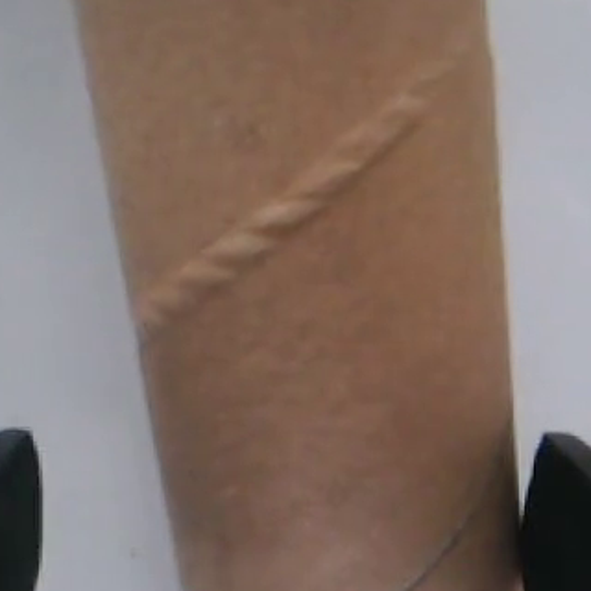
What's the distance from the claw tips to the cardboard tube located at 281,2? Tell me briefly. The cardboard tube located at 281,2 lies roughly 64 mm from the fingertips.
